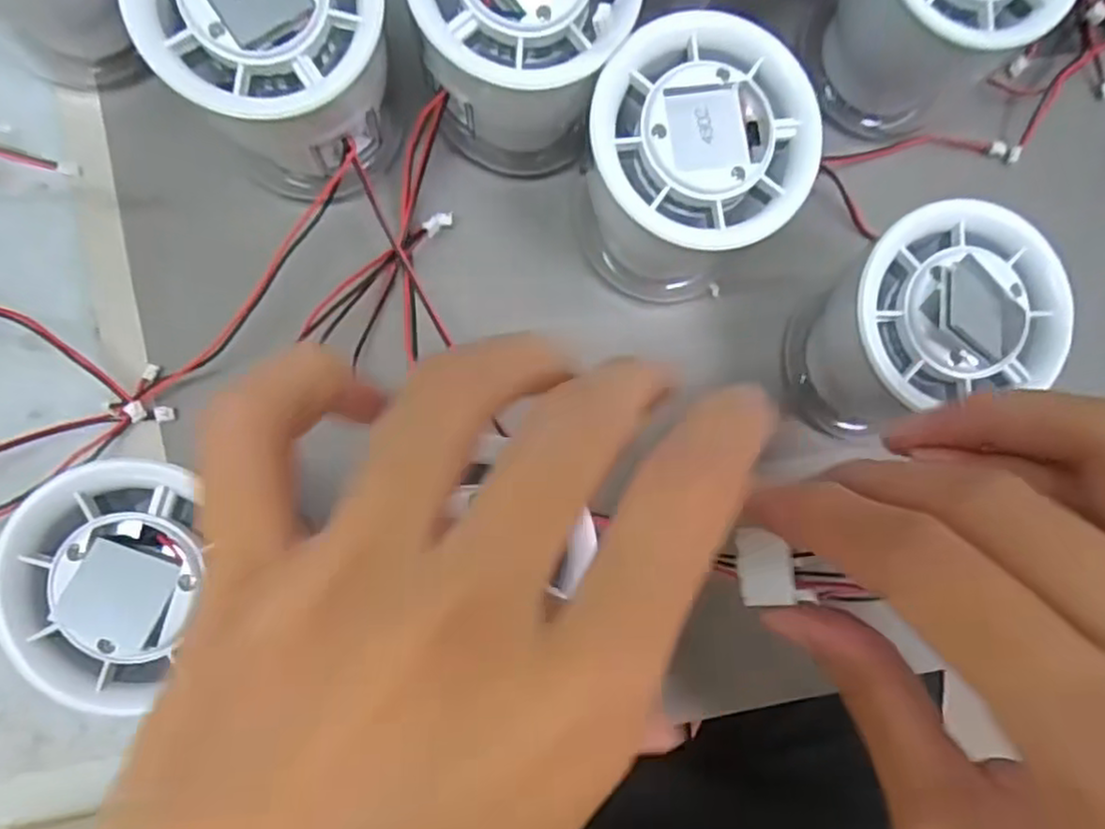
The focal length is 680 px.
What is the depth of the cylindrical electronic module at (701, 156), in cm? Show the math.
Endpoints: (694, 10), (694, 298)
Actual span ~ 8.2 cm
Span in the image = 298 - 10 = 288 px
Distance = focal length * actual span / span in the image = 680 * 8.2 / 288 = 19.4 cm
